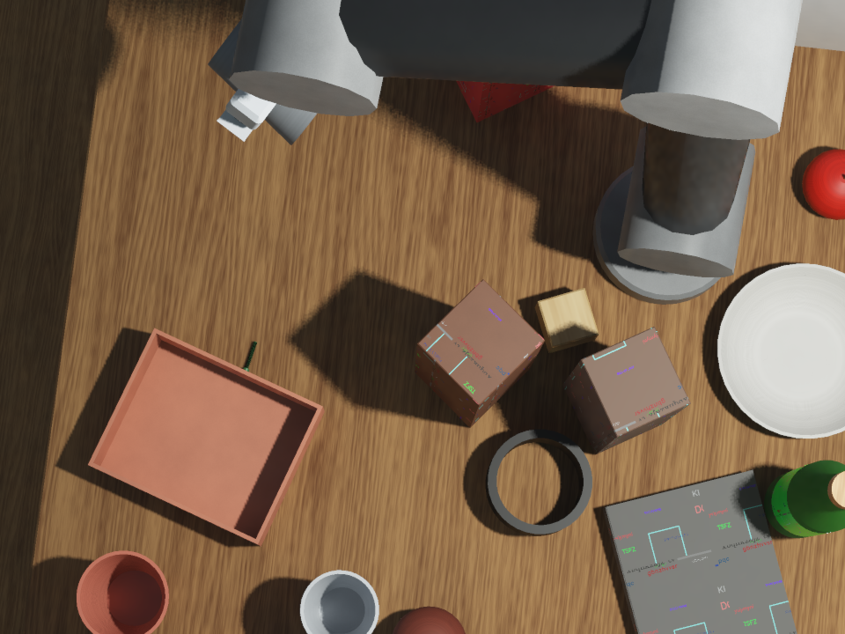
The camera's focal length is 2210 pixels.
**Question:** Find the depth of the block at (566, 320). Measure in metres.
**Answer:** 1.95 m

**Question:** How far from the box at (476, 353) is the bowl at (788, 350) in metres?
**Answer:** 0.36 m

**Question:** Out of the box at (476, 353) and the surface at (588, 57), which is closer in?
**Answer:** The surface at (588, 57)

